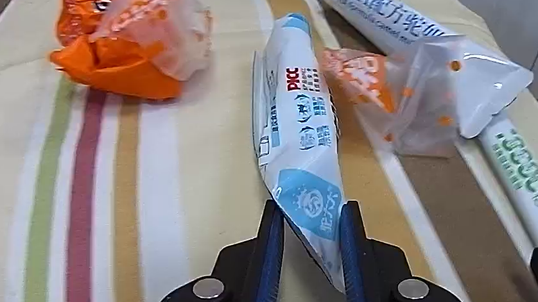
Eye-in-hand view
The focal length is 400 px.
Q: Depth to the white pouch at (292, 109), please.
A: The white pouch at (292, 109) sits about 14.3 cm away.
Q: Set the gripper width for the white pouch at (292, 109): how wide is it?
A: Best guess: 2.8 cm.
